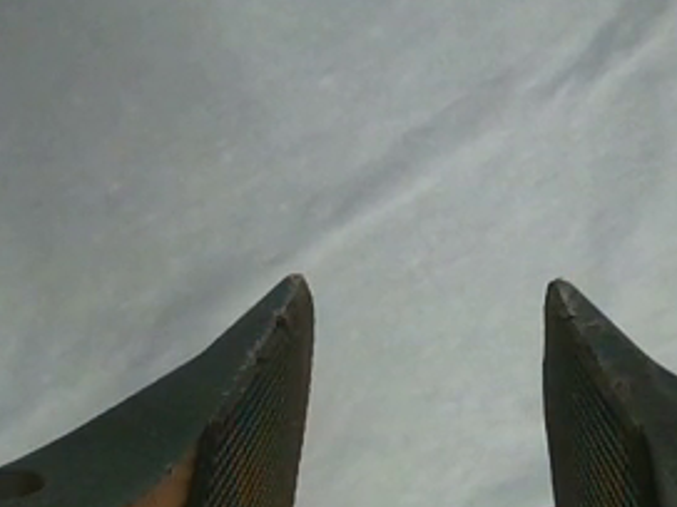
Operator: Work out how much farther the spot at pixel 53,292 lies from the camera than the spot at pixel 113,478 does. I need it in centimeters. Write numbers in words.
Robot: Fourteen centimetres.
Operator: For the log: distance between the spot at pixel 479,83 and the spot at pixel 53,292 in centimeters? Write numbers in words.
Robot: Eleven centimetres.
Operator: Distance between the spot at pixel 108,306 and the spot at pixel 563,296 please
I need it in centimeters. Write numbers in words.
Robot: Thirteen centimetres.
Operator: distance from the spot at pixel 491,78 to the spot at pixel 18,115 in centimeters? Write numbers in words.
Robot: Ten centimetres.
Operator: Please tell me the depth of the spot at pixel 18,115 as seen from the camera. I need it in centimeters. Write numbers in words.
Robot: Twenty centimetres.
Operator: What's the distance from my viewpoint to the spot at pixel 563,296 in centimeters? Write numbers in words.
Robot: Fourteen centimetres.
